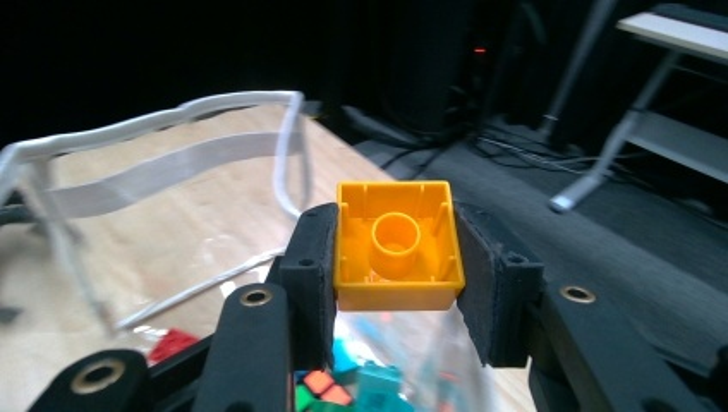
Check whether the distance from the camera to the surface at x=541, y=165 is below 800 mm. No.
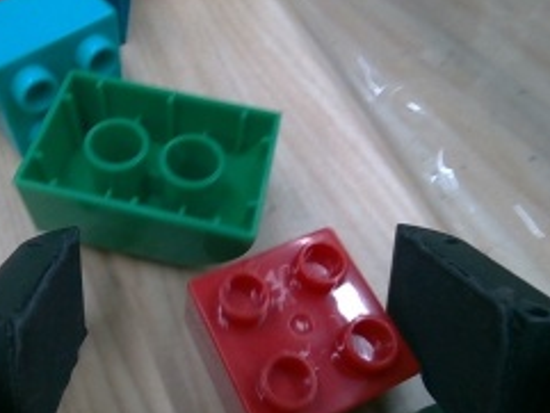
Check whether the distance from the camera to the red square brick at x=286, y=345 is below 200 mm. Yes.
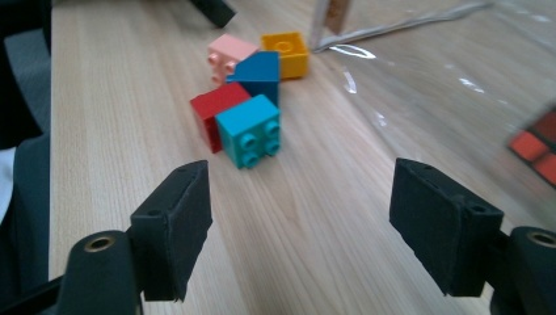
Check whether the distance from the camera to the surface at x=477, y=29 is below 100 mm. No.
